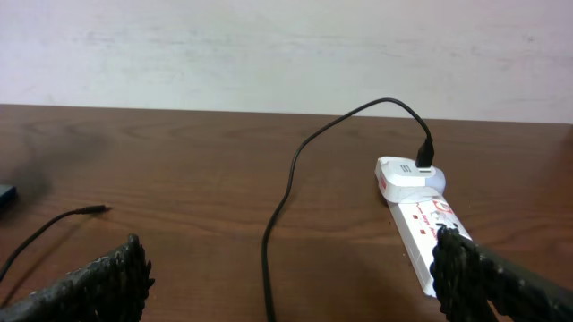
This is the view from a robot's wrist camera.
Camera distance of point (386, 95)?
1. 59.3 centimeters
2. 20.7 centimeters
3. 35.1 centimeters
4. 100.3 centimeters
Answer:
1
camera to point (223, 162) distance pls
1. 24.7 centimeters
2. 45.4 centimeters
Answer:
2
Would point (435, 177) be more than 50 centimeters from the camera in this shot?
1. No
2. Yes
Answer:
1
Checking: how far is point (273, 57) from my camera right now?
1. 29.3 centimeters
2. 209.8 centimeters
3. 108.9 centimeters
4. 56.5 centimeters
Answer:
4
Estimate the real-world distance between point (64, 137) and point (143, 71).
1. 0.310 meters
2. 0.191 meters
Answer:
2
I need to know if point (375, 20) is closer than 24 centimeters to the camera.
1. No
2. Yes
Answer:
1
